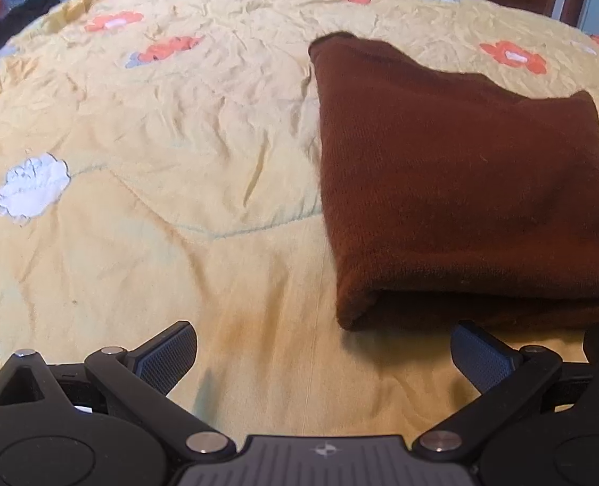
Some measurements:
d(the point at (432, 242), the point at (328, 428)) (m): 0.089
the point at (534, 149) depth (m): 0.207
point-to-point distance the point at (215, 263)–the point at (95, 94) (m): 0.249
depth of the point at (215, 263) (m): 0.203
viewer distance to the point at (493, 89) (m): 0.293
